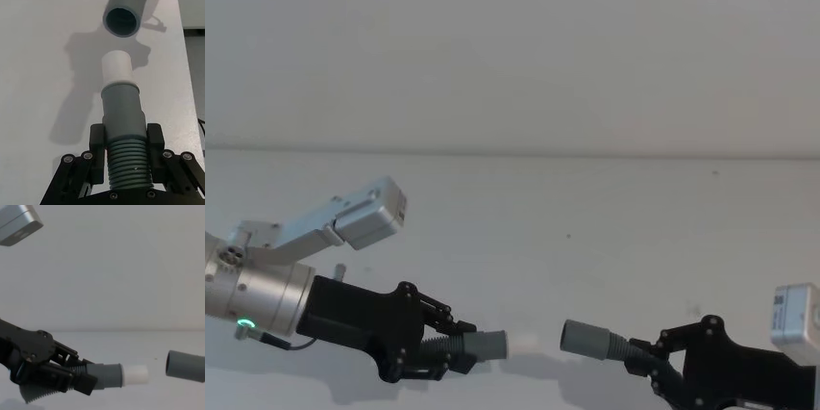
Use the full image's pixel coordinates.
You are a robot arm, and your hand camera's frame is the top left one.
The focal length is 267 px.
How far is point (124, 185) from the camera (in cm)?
14.4
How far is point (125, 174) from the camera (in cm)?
14.6
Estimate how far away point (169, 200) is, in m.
0.110
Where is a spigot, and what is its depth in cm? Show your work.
Pixel: (117, 67)
Edges: (102, 122), (145, 117)
Apparent span = √((145 - 102)² + (122 - 117)²) = 43 px
Real span ≈ 2.7 cm
Distance = focal length · real span / apparent span = 267 · 2.7 / 43 = 16.8 cm
